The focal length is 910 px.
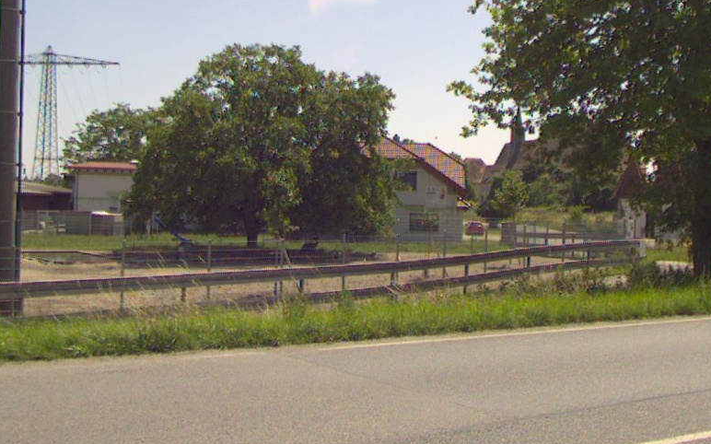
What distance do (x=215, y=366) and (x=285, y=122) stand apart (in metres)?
36.5

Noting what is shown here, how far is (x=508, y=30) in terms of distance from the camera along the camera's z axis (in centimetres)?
2579

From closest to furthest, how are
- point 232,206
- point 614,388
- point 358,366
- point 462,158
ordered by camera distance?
point 614,388 < point 358,366 < point 232,206 < point 462,158

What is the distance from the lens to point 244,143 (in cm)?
4483

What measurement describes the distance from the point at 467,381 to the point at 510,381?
1.41 ft

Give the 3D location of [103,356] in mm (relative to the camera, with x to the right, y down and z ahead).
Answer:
(-2453, 1253, 8706)

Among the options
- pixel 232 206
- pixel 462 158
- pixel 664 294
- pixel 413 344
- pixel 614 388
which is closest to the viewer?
pixel 614 388

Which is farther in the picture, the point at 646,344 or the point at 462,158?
the point at 462,158

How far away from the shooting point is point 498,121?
87.7 feet

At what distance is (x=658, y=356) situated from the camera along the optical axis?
32.1 ft

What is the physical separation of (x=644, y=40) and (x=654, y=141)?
3.18 meters

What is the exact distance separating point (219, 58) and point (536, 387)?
42.4m

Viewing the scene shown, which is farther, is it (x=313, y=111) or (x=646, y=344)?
(x=313, y=111)

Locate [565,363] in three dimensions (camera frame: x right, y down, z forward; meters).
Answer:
(2.05, 1.33, 9.10)

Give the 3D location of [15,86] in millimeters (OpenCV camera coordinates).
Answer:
(-7043, -2694, 18298)

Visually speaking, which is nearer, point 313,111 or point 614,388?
point 614,388

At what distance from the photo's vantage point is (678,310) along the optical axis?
14.1 m

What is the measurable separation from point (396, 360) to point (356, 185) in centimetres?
3718

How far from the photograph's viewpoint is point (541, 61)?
24687 millimetres

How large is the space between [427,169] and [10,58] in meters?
47.6

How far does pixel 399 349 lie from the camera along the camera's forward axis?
9745mm

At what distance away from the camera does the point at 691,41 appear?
21717 millimetres

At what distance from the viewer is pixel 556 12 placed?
82.4 feet
